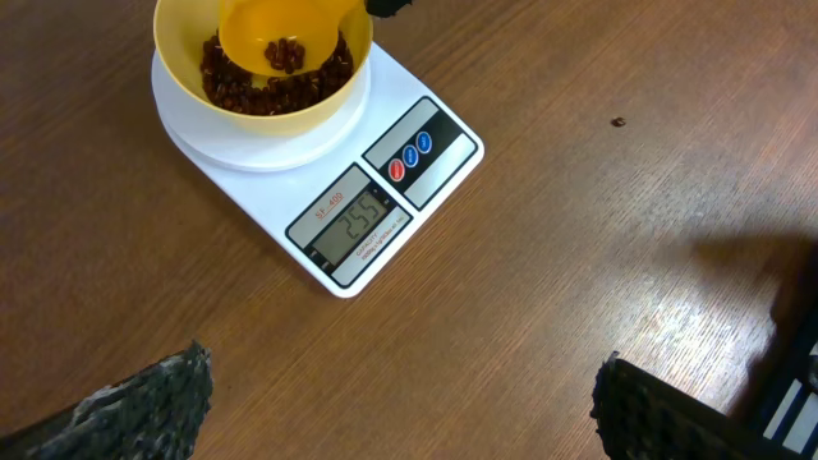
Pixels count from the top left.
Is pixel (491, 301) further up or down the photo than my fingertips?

up

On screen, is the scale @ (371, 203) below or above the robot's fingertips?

above

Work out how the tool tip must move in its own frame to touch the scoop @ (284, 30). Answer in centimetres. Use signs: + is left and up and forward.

(7.5, 7.1, 20.6)

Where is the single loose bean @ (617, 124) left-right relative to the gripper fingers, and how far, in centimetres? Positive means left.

-17.1

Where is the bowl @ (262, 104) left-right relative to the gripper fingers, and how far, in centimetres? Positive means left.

9.1

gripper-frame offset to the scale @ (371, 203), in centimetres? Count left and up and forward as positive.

(2.5, -3.6, 19.1)

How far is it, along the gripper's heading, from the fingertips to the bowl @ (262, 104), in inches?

7.7

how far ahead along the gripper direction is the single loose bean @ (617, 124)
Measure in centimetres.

27.2

